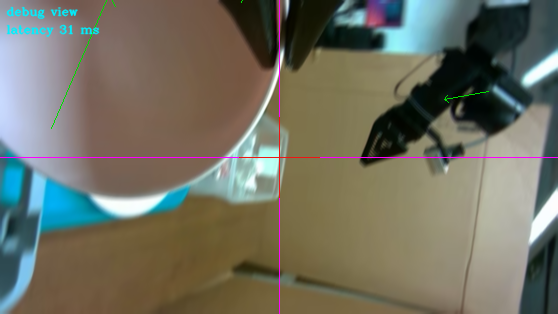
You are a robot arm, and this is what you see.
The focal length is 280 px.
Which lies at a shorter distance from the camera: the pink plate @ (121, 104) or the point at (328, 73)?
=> pink plate @ (121, 104)
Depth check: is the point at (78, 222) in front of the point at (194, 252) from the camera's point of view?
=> Yes
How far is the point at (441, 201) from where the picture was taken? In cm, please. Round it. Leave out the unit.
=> 90
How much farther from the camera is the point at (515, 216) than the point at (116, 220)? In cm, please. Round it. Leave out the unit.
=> 46
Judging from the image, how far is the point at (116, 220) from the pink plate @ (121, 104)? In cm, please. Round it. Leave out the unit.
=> 32
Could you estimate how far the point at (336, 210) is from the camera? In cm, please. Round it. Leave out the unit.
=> 98
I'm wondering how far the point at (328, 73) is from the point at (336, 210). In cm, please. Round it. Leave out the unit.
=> 50
